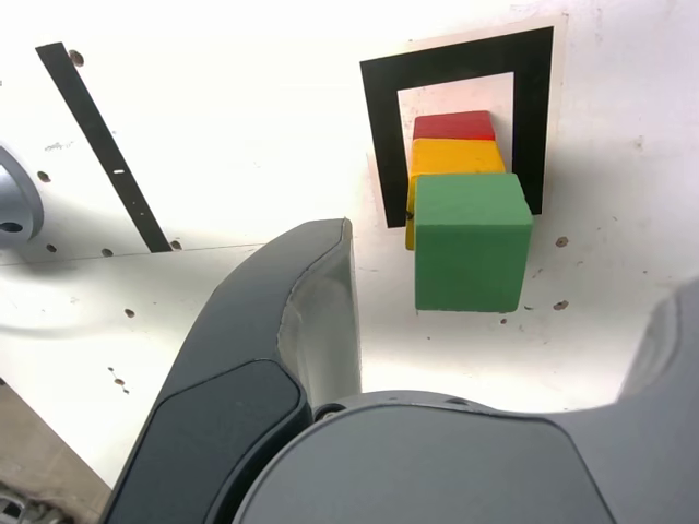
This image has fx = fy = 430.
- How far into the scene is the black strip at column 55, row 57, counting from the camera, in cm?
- roughly 25cm
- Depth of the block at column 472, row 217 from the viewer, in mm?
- roughly 141mm
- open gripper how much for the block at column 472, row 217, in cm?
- roughly 4cm
